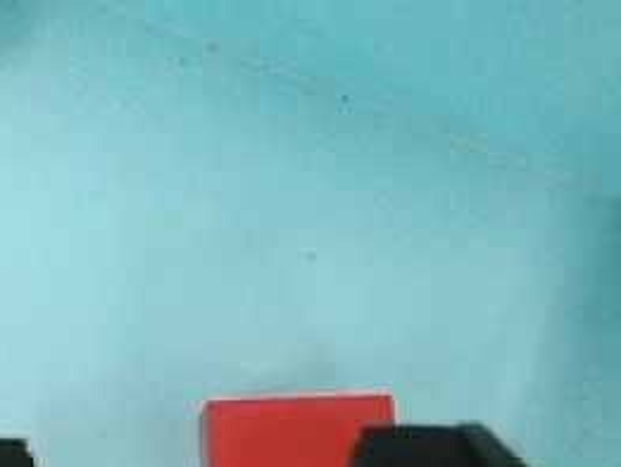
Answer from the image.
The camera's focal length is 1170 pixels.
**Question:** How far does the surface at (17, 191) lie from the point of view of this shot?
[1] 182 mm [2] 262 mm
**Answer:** [2]

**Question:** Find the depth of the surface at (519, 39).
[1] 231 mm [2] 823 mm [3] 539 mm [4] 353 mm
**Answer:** [1]

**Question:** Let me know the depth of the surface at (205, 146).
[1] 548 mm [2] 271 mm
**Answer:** [2]

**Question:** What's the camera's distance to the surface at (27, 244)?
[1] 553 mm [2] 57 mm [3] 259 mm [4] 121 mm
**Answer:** [3]

